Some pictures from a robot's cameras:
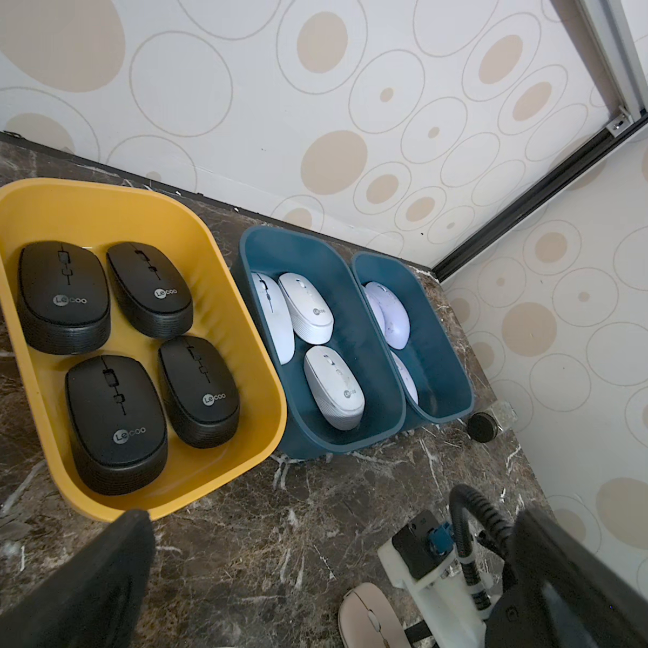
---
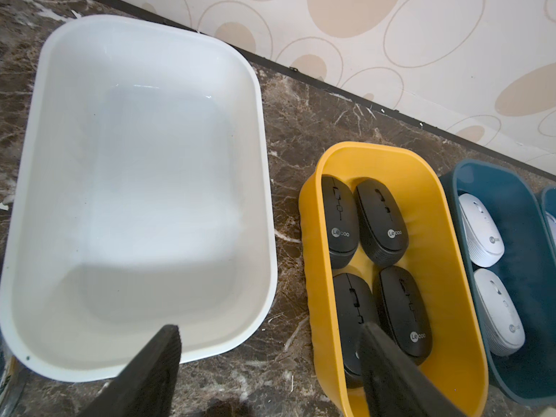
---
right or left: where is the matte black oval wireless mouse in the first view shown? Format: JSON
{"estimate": "left"}
